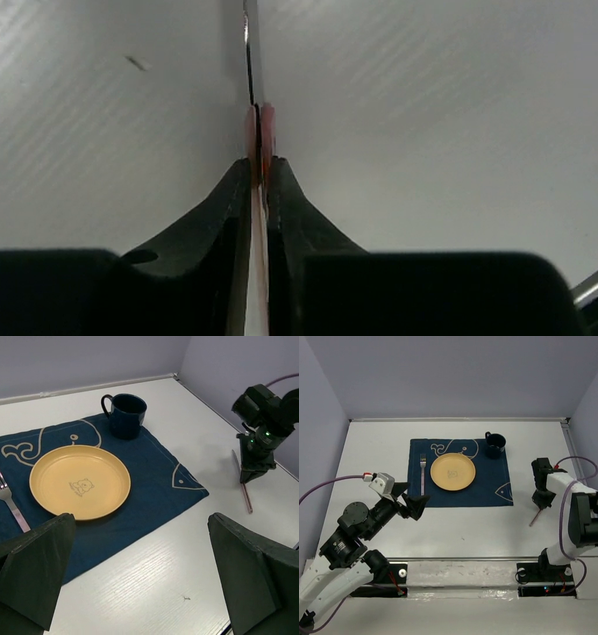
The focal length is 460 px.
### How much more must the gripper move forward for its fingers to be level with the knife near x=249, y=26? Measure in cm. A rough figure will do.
2 centimeters

